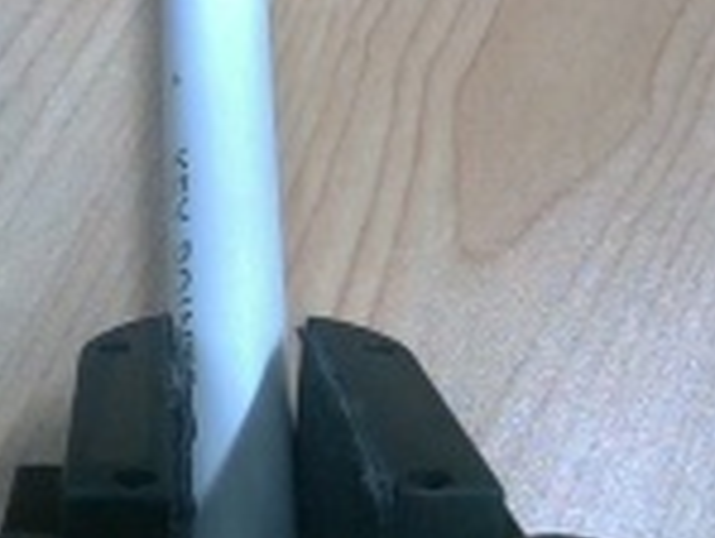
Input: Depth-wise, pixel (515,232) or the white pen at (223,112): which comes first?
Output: The white pen at (223,112).
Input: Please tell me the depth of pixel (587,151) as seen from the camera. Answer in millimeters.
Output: About 140 millimeters.
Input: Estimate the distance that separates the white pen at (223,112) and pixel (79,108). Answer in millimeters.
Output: About 27 millimeters.
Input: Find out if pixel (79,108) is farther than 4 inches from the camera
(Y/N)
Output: Y.
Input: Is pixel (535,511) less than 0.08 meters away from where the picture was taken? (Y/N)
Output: N.
